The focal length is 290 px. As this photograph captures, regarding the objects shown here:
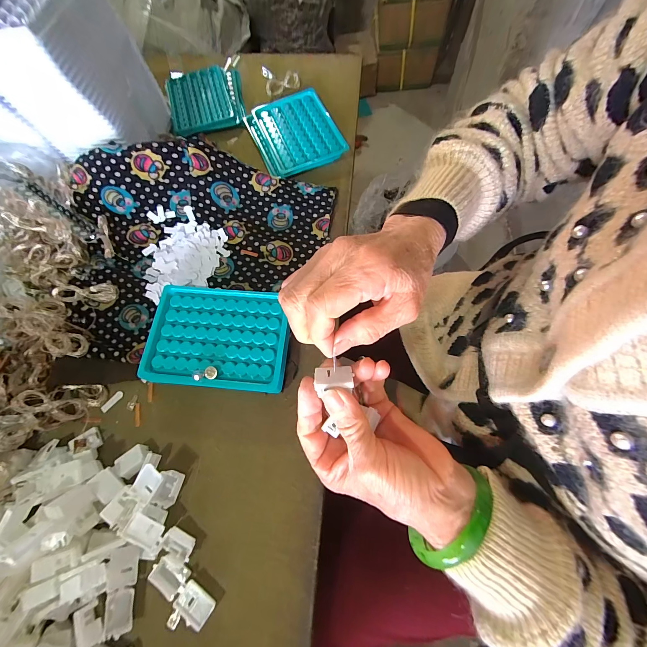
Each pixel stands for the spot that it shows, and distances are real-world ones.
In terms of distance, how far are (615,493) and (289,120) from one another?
0.488 m

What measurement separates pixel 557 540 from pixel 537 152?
31.0 cm

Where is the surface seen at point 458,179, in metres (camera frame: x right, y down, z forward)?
(0.111, -0.118, 0.240)

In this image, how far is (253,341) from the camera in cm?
27.9

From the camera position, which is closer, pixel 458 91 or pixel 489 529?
pixel 489 529

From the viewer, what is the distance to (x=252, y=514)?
25.2 centimetres

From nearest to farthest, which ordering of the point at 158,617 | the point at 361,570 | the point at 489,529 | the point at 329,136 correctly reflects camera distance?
the point at 489,529
the point at 158,617
the point at 361,570
the point at 329,136

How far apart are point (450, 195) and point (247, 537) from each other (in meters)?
0.326

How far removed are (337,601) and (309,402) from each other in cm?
21.7

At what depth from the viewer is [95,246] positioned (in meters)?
0.343

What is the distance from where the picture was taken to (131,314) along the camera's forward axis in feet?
1.033

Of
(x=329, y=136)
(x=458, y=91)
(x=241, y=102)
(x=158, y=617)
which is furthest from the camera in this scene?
(x=458, y=91)

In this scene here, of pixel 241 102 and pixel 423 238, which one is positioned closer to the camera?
pixel 423 238

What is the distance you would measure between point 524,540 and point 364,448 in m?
0.128

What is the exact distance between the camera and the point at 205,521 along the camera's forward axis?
251 millimetres

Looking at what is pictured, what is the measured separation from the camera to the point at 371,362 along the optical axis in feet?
0.664

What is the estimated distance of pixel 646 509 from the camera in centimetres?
13.7

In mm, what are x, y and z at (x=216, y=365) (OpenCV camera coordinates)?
(-100, 39, 272)

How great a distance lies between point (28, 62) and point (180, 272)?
21.2 centimetres

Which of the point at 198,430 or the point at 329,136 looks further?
the point at 329,136

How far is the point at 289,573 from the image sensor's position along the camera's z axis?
0.770 feet

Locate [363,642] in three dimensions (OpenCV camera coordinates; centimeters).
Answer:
(3.6, 28.5, 26.1)

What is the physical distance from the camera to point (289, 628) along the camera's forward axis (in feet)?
0.733
